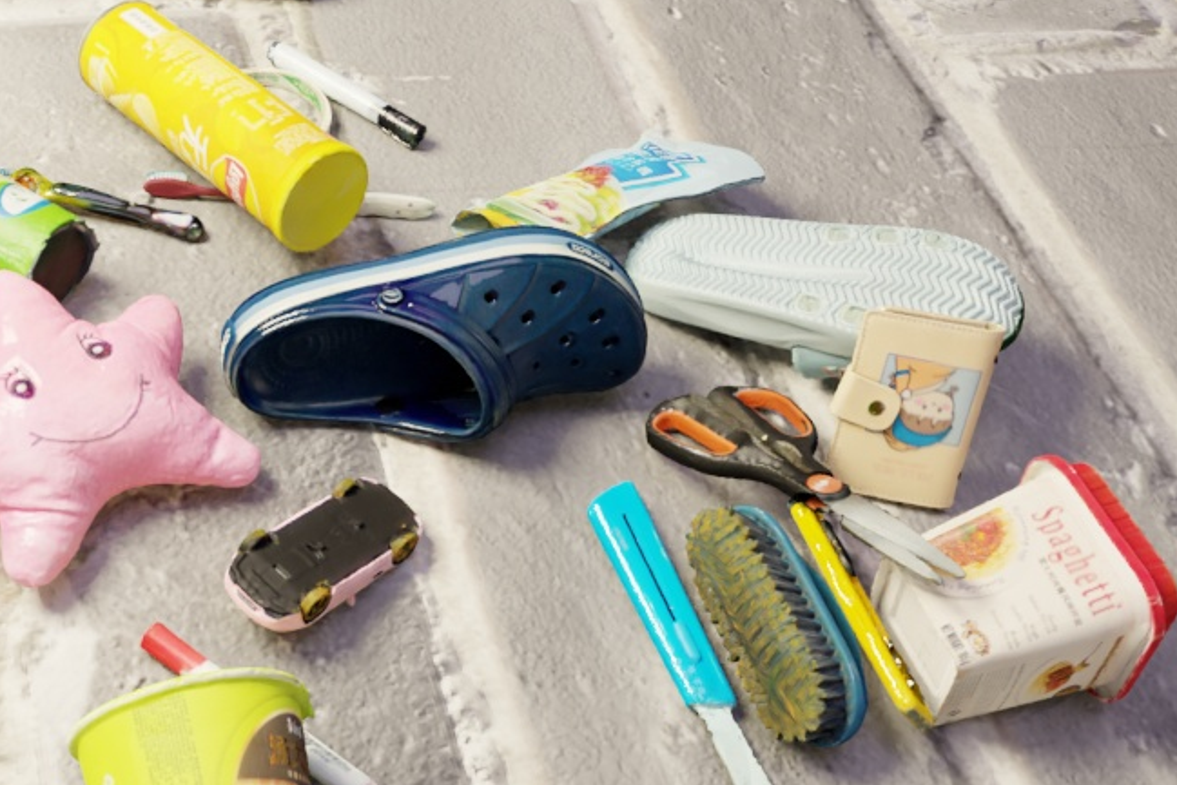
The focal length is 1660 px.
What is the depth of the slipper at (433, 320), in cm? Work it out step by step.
Edges: (233, 393), (641, 298)
Actual span parallel to the image plane ≈ 23.7 cm
Apparent span = √((641 − 233)² + (393 − 298)²) = 419 px
Distance = focal length × actual span / apparent span = 1660 × 23.7 / 419 = 93.9 cm
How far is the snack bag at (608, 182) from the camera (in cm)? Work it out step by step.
Edges: (454, 226), (763, 172)
Actual span parallel to the image plane ≈ 20.5 cm
Apparent span = √((763 − 454)² + (226 − 172)²) = 314 px
Distance = focal length × actual span / apparent span = 1660 × 20.5 / 314 = 108.4 cm
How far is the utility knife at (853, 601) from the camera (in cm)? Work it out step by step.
Edges: (799, 500), (920, 727)
Actual span parallel to the image plane ≈ 13.8 cm
Apparent span = √((920 − 799)² + (727 − 500)²) = 257 px
Distance = focal length × actual span / apparent span = 1660 × 13.8 / 257 = 89.1 cm
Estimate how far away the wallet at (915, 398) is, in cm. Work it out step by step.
Edges: (935, 315), (876, 499)
Actual span parallel to the image plane ≈ 11.2 cm
Apparent span = √((935 − 876)² + (499 − 315)²) = 193 px
Distance = focal length × actual span / apparent span = 1660 × 11.2 / 193 = 96.3 cm
